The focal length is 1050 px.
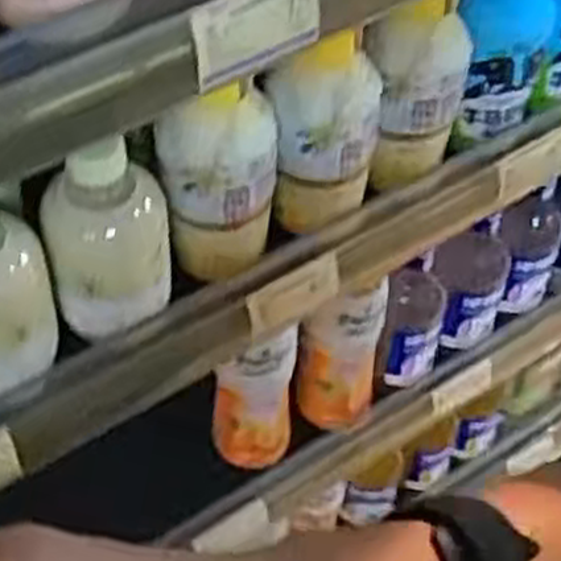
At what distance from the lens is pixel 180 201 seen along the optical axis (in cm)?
58.1

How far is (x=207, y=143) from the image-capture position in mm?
547

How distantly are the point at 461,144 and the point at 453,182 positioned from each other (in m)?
0.038

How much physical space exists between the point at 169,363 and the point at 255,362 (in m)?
0.137

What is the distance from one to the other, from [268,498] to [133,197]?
373 millimetres

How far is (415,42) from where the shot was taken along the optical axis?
588 millimetres

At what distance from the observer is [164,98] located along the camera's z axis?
45.7 centimetres

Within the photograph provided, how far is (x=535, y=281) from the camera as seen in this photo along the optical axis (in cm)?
93.0

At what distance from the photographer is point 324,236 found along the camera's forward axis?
2.082ft

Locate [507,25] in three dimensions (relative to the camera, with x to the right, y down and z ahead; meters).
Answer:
(0.136, -0.153, 0.631)

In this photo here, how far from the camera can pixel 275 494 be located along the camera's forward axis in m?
0.858

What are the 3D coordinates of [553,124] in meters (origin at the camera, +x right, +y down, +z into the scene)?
(0.183, -0.106, 0.723)

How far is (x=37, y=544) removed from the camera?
0.307 metres

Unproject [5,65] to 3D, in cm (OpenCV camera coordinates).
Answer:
(-11.1, -8.6, 40.8)

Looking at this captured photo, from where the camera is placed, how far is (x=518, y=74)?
0.653 meters

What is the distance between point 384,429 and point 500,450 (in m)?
0.300
